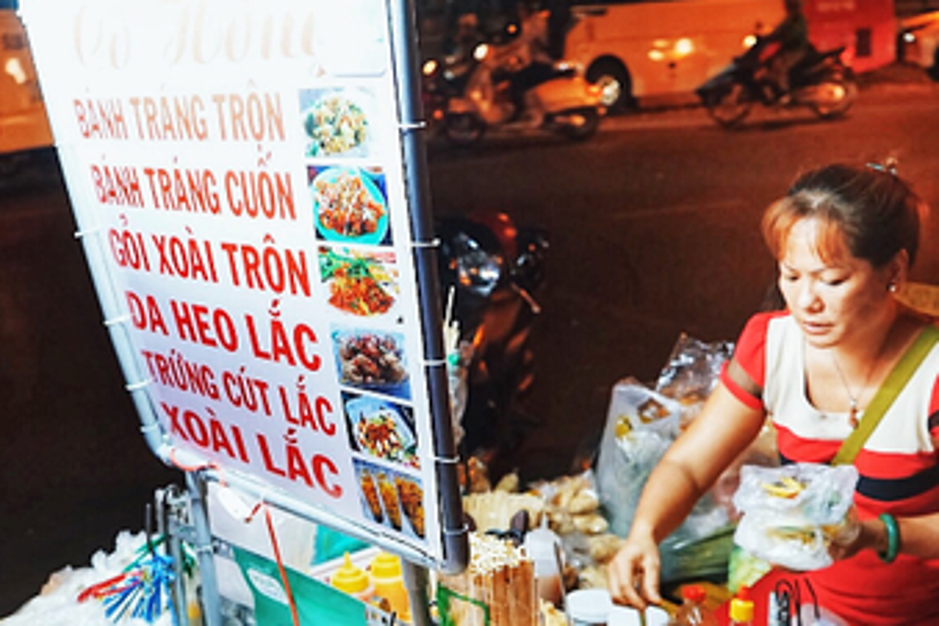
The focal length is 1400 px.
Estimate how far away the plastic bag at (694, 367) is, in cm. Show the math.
Edges: (657, 392), (732, 345)
Physical span ≈ 25.3 cm
Apparent span = √((732 - 657)² + (392 - 345)²) = 89 px
Depth = focal length · physical span / apparent span = 1400 · 25.3 / 89 = 398.0 cm
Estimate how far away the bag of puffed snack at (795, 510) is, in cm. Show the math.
Edges: (733, 501), (853, 501)
Physical span ≈ 21.1 cm
Apparent span = 853 - 733 = 120 px
Depth = focal length · physical span / apparent span = 1400 · 21.1 / 120 = 246.2 cm
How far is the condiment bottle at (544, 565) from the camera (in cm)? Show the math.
Edges: (536, 528), (560, 602)
Physical span ≈ 17.6 cm
Apparent span = √((560 - 536)² + (602 - 528)²) = 78 px
Depth = focal length · physical span / apparent span = 1400 · 17.6 / 78 = 315.9 cm
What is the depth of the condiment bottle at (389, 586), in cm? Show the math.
Edges: (385, 552), (399, 619)
Physical span ≈ 13.3 cm
Apparent span = √((399 - 385)² + (619 - 552)²) = 68 px
Depth = focal length · physical span / apparent span = 1400 · 13.3 / 68 = 273.8 cm
